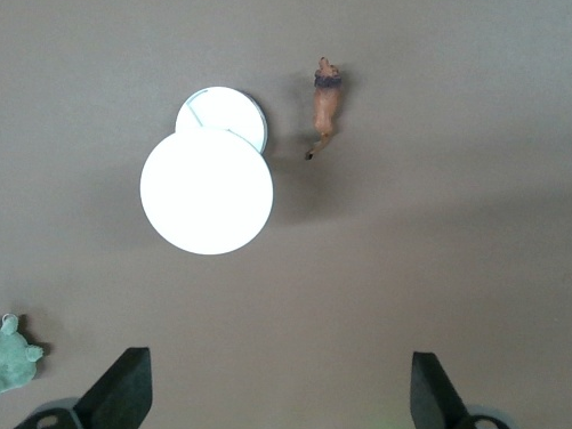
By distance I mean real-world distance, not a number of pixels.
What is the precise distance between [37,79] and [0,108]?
0.07 metres

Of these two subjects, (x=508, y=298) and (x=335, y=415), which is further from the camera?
(x=335, y=415)

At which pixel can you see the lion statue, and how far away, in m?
(328,110), 0.547 m

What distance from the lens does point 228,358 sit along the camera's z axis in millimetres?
693

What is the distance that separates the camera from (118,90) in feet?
2.02

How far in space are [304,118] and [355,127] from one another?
0.234ft

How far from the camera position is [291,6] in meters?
0.57

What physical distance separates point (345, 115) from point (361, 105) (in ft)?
0.08

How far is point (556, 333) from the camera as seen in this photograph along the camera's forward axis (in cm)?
64.2

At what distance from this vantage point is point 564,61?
56.1cm

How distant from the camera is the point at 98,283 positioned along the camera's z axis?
0.68 metres

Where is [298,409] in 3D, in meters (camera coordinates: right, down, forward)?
(0.021, 0.309, 0.702)

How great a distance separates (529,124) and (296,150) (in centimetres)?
32.0

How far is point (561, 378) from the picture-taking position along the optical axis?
0.66m

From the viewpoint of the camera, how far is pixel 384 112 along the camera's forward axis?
594 mm

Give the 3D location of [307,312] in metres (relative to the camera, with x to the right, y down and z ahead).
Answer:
(0.033, 0.146, 0.665)

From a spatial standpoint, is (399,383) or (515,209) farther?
(399,383)
